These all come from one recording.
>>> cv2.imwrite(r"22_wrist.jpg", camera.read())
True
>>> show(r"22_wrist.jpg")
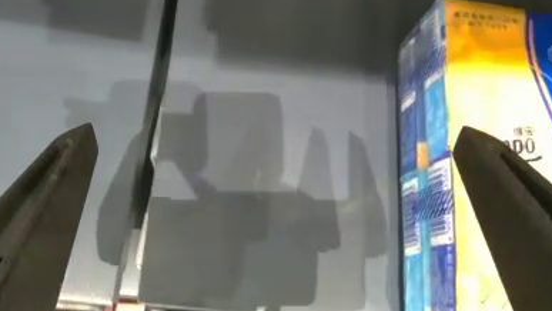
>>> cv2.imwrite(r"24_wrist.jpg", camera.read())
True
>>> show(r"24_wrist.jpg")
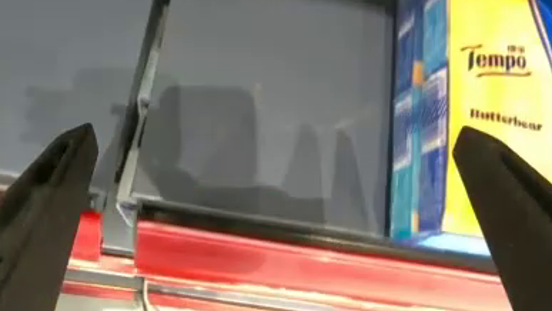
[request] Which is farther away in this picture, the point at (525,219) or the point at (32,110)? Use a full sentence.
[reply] Of the point at (525,219) and the point at (32,110), the camera is farther from the point at (32,110).
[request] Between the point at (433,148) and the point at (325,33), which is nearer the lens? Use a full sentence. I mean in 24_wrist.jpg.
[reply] Weighing the point at (325,33) against the point at (433,148) for camera distance, the nearer is the point at (433,148).
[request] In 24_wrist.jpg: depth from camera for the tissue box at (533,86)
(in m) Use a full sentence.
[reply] The depth of the tissue box at (533,86) is 0.206 m.
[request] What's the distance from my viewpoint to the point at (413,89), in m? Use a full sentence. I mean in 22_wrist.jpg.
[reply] The z-distance from the camera to the point at (413,89) is 0.235 m.
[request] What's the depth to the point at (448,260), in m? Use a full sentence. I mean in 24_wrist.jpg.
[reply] The z-distance from the camera to the point at (448,260) is 0.231 m.
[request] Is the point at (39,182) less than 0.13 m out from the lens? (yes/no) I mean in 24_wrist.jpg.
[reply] Yes
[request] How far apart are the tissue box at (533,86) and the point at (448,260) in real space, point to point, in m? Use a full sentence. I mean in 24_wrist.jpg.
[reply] The distance from the tissue box at (533,86) to the point at (448,260) is 0.088 m.
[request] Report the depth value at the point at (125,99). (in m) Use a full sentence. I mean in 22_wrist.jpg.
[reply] The estimated depth of the point at (125,99) from the camera is 0.229 m.
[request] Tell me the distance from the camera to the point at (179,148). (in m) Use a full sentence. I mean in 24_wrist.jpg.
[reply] The point at (179,148) lies at roughly 0.216 m from the camera.
